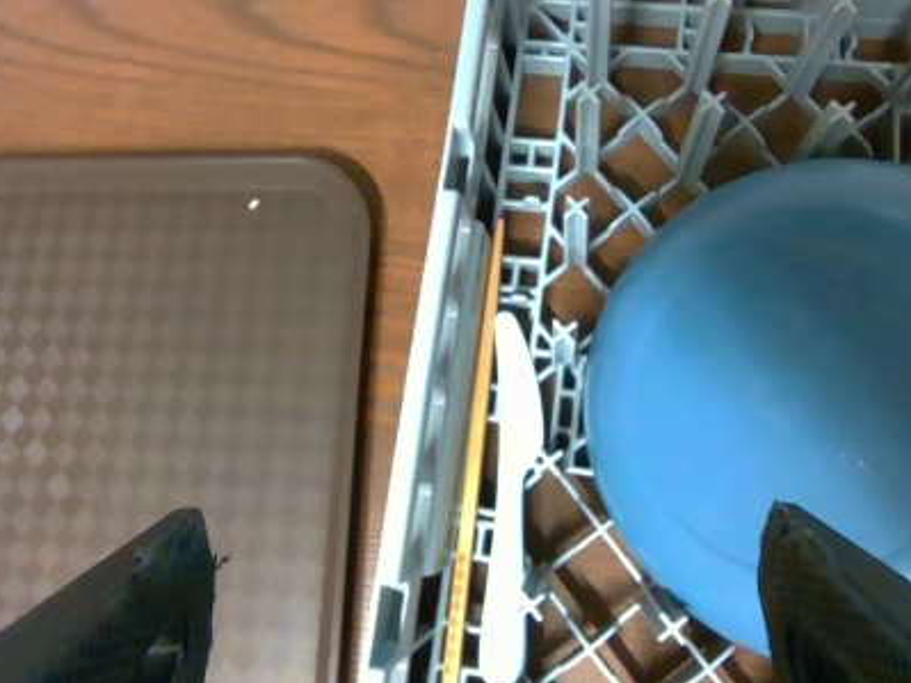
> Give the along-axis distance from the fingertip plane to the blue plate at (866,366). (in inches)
About 5.4 inches along the axis.
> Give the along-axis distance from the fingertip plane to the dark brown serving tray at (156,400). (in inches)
About 10.7 inches along the axis.
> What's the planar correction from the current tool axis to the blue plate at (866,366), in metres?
Move 0.121 metres right and 0.049 metres down.
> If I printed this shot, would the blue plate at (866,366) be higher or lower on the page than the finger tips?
In the shot, the blue plate at (866,366) appears higher than the finger tips.
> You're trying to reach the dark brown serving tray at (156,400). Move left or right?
Left!
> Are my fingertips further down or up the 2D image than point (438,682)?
The fingertips are further up in the 2D image.
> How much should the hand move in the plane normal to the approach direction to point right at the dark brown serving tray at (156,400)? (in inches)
It's 7.3 inches left and 5.8 inches down.
